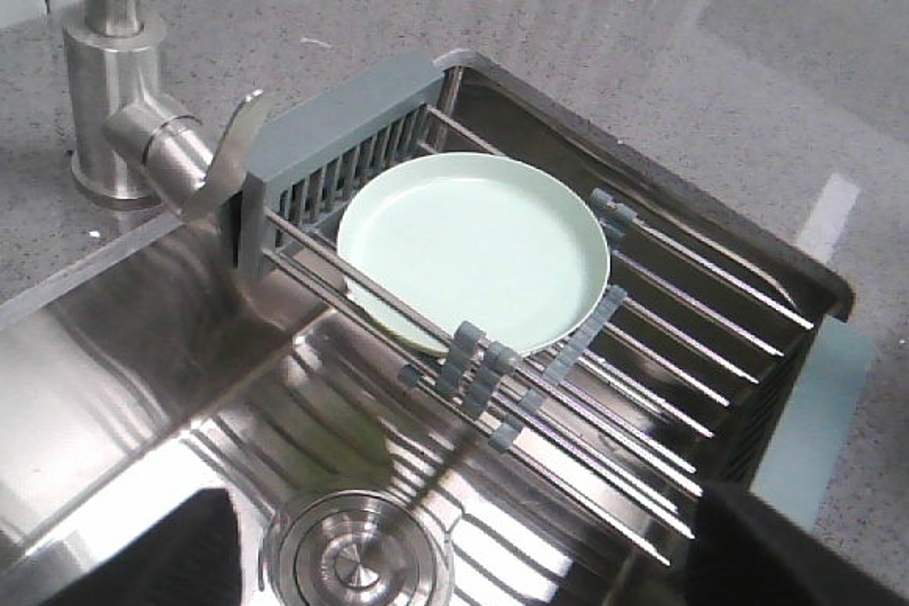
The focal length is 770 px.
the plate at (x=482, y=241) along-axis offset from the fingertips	44 centimeters
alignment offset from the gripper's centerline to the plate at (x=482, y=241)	2 centimeters to the right / 7 centimeters down
